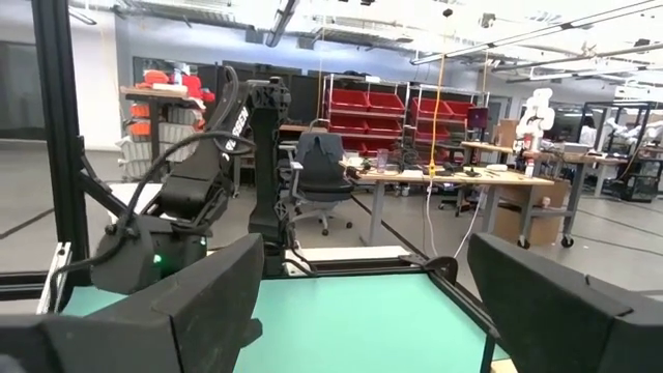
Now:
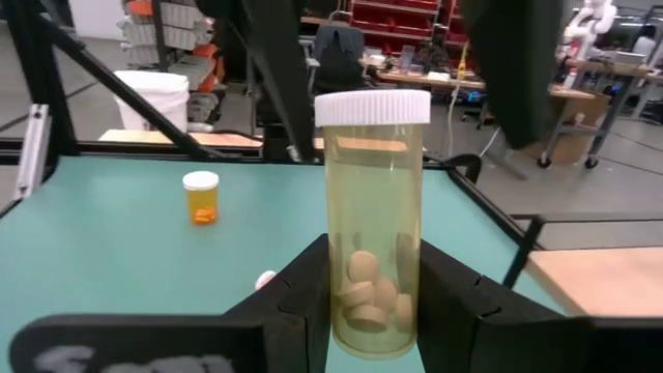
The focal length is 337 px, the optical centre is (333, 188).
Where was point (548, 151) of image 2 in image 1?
[525, 234]
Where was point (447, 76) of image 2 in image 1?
[420, 172]
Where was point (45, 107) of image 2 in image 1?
[68, 244]
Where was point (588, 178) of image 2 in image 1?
[567, 257]
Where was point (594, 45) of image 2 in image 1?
[543, 138]
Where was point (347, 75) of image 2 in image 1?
[329, 175]
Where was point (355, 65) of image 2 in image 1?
[336, 166]
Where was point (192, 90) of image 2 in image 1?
hidden
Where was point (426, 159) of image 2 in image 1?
[407, 263]
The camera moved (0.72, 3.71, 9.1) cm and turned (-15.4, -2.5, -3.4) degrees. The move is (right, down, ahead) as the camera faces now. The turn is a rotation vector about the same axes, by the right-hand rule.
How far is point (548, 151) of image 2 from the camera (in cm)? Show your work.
In image 1: (525, 234)
Lens distortion: small
With the camera's turn undone = (525, 234) rotated by (15.4, 2.5, 3.4) degrees = (544, 155)
Disparity in x = 544 - 548 = -4 px, too small to triangulate
Depth by eye ≈ 326.4 cm
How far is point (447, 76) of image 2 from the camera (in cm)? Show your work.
In image 1: (420, 172)
Lens distortion: small
With the camera's turn undone = (420, 172) rotated by (15.4, 2.5, 3.4) degrees = (444, 83)
Disparity in y = 83 - 76 = 7 px, too small to triangulate
Depth by eye ≈ 246.8 cm
